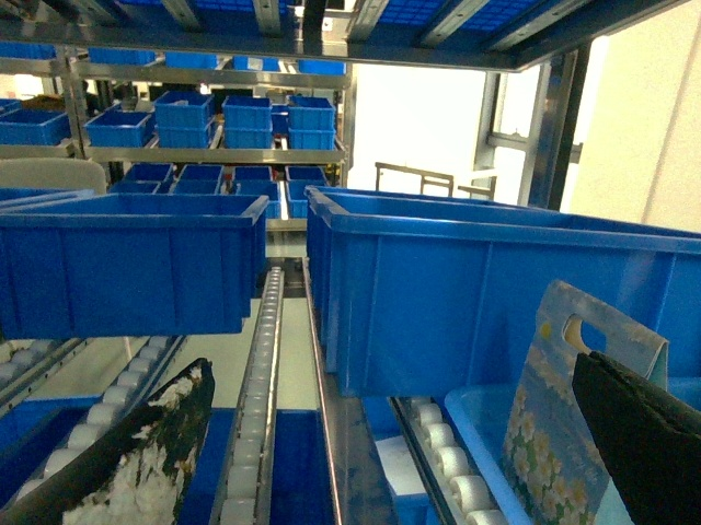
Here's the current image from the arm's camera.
how far left right up down to get on the flower gift bag
Give it in millimeters.
=> 112 mm to the right and 179 mm down, then it's aligned.
Measured only along the gripper's pointing direction, how far away from the fingertips is the flower gift bag? Give it in millimeters.
=> 97 mm in the pointing direction.
